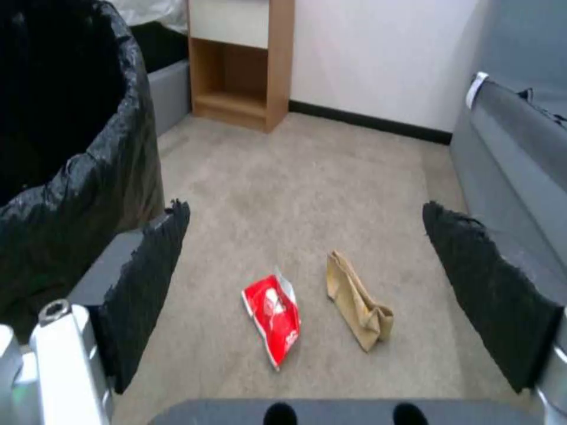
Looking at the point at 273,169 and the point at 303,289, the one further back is the point at 273,169.
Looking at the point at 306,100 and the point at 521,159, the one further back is the point at 306,100.
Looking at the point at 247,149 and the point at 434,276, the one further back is the point at 247,149.
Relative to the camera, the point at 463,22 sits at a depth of 1.221 m.
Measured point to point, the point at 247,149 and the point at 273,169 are 0.174 m apart.
